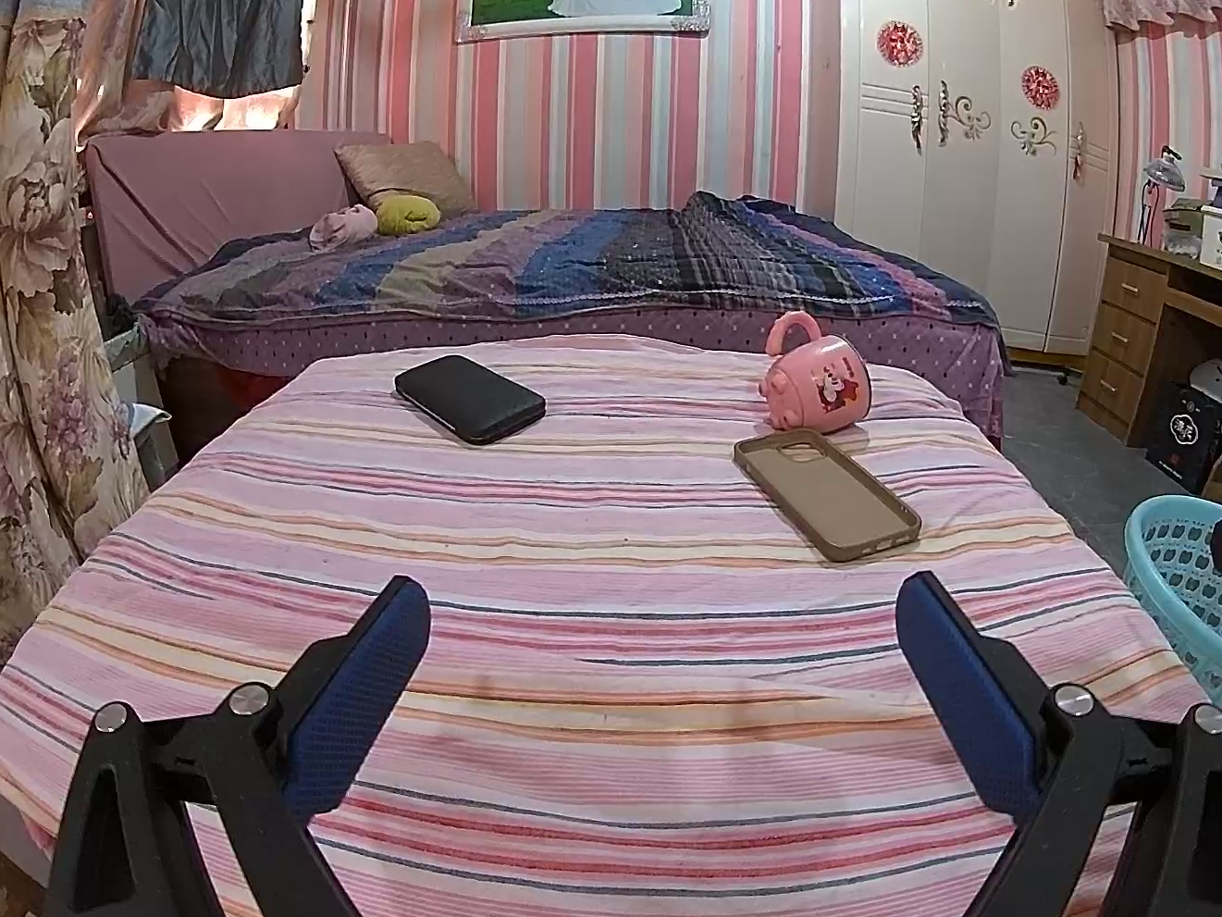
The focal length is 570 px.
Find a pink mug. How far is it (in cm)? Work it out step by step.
Position in the image: (818, 384)
Endpoints: (768, 369), (870, 378)
Apparent size = √((870 − 768)² + (378 − 369)²) = 102 px
Actual size ≈ 8.5 cm
Distance = focal length × actual size / apparent size = 570 × 8.5 / 102 = 47.5 cm
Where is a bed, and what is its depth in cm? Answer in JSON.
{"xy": [567, 266], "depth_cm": 111.8}
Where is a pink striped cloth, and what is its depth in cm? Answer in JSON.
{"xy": [567, 574], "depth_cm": 30.7}
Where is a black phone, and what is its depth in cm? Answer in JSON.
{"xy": [470, 398], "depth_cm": 48.9}
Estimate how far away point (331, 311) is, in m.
1.041
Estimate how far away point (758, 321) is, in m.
1.022
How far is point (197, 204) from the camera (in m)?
1.300
